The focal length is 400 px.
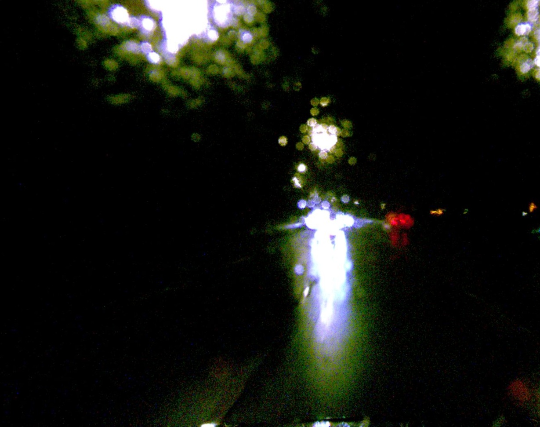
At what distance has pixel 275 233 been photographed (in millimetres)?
32352

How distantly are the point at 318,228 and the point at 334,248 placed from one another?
76.3ft

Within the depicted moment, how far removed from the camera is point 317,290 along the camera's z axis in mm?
9043

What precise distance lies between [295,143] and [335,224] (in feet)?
28.5

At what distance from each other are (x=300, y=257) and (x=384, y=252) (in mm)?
3625

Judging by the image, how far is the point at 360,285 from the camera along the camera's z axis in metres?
9.33

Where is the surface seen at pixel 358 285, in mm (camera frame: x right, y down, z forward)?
(2124, 1706, 9313)

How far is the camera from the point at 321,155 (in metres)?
30.3

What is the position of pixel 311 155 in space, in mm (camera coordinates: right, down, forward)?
(3327, -4418, 30488)

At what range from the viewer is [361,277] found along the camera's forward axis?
10.2 metres

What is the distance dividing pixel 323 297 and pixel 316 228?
35.5 m

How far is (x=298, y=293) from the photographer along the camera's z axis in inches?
354

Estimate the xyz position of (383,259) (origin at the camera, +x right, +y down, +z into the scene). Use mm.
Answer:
(4225, 1711, 14335)

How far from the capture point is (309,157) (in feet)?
104

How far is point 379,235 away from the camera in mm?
29560

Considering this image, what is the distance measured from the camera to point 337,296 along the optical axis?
825 cm
